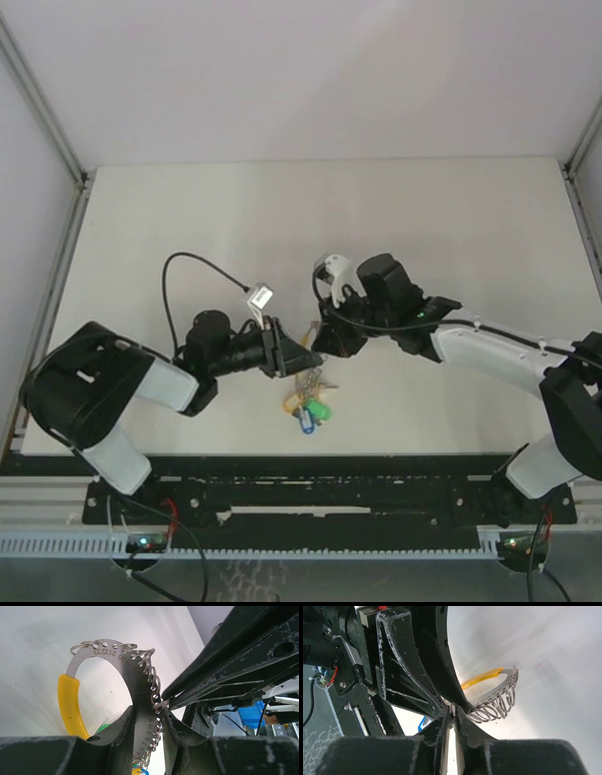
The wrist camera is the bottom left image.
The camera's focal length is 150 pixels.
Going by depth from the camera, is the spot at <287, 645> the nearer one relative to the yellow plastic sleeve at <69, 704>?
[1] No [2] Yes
2
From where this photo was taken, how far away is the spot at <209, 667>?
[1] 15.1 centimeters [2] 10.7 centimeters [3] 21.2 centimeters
2
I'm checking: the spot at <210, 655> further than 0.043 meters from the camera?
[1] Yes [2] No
1
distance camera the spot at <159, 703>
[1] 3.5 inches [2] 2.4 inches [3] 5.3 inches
3
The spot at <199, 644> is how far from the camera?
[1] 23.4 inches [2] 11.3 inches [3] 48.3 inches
1
